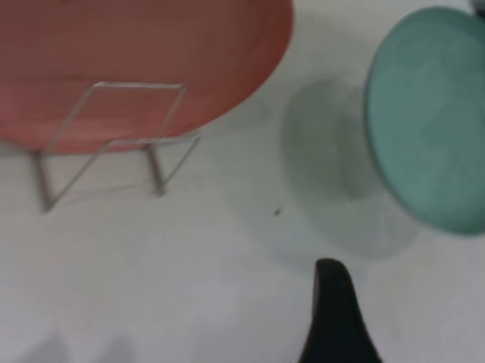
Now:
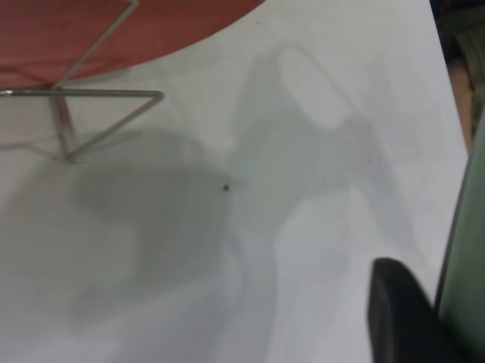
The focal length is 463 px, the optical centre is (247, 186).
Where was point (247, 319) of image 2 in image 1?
[292, 324]
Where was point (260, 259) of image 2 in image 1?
[301, 282]
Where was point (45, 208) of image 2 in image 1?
[159, 241]
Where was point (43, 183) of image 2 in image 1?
[158, 227]
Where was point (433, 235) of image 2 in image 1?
[467, 276]
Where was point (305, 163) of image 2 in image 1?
[334, 216]
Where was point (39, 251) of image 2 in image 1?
[156, 266]
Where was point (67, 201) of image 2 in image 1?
[171, 238]
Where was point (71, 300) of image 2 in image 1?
[174, 296]
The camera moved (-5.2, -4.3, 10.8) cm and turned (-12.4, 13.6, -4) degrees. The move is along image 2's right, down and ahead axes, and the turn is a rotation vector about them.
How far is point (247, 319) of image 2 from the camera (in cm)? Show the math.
Match in image 1: (292, 324)
Lens distortion: small
With the camera's turn undone = (292, 324) rotated by (12.4, -13.6, 4) degrees = (176, 219)
Parallax in y = 219 - 319 = -100 px
Pixels from centre = 219 - 186 = 33 px
Depth = (focal length · move down - pixels from centre · move ahead) / parallax = (463 · (-4.3) - 33 · 10.8) / (-100) = (-1990.9 - 356.4) / (-100) = -2347.3 / (-100) = 23.5 cm
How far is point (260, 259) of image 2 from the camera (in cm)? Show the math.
Match in image 1: (301, 282)
Lens distortion: small
With the camera's turn undone = (301, 282) rotated by (12.4, -13.6, 4) degrees = (187, 180)
Parallax in y = 180 - 259 = -79 px
Pixels from centre = 180 - 186 = -6 px
Depth = (focal length · move down - pixels from centre · move ahead) / parallax = (463 · (-4.3) - (-6) · 10.8) / (-79) = (-1990.9 - (-64.8)) / (-79) = -1926.1 / (-79) = 24.4 cm
